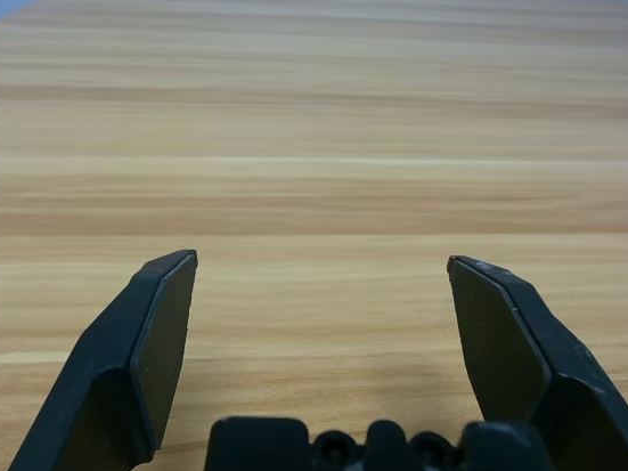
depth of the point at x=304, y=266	22 cm.
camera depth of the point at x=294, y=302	20 cm.
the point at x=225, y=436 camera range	6 cm.
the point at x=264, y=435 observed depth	6 cm.
